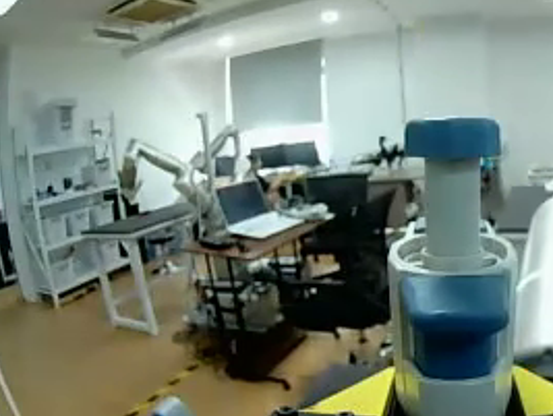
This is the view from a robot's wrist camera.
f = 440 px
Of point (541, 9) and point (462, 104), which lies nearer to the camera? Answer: Point (541, 9)
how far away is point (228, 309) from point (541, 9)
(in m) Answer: 4.42m
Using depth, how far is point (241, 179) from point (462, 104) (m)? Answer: 2.96m
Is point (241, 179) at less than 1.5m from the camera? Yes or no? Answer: No
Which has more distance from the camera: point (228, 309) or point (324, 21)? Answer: Point (324, 21)
